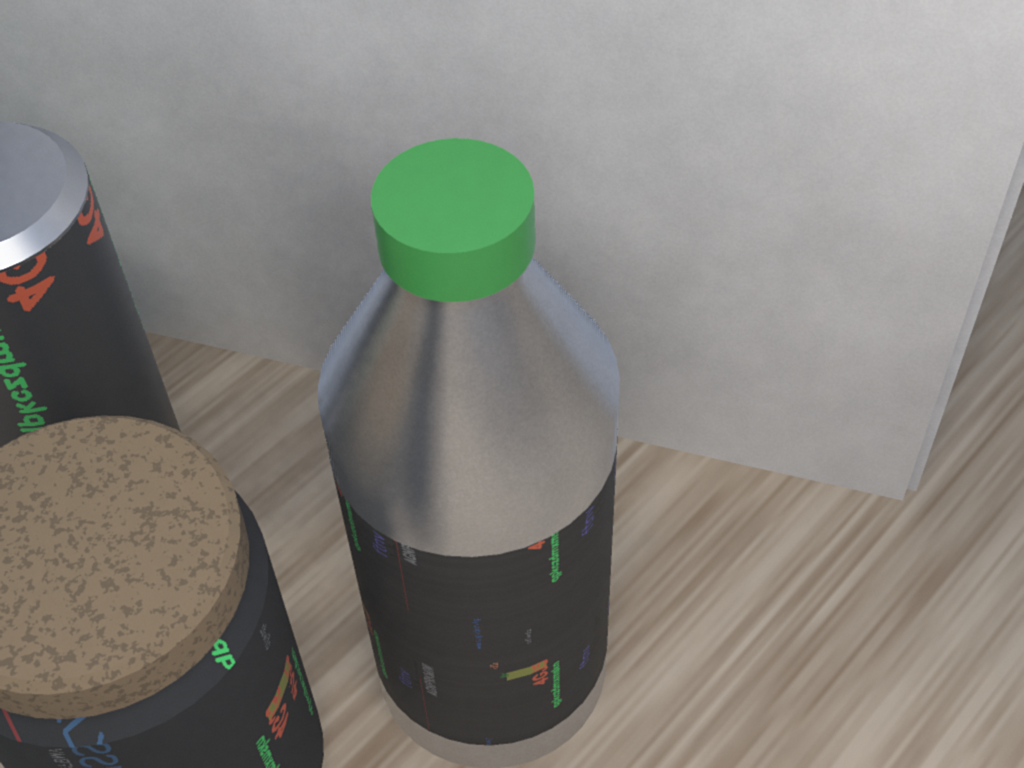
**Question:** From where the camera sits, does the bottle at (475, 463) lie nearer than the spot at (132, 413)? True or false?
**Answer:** True

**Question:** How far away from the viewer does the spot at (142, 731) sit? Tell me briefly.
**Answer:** I'd estimate 28.8 centimetres.

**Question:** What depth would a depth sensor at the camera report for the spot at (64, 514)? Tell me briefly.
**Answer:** Its depth is about 29.7 centimetres.

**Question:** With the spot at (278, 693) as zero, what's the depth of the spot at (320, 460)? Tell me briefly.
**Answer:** Roughly 12.2 centimetres farther from the camera.

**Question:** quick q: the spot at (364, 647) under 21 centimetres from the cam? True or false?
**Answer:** False

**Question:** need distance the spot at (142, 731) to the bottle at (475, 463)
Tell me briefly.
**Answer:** The distance is about 8.8 centimetres.

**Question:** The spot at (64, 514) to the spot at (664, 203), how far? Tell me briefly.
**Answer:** Straight line: 16.7 centimetres.

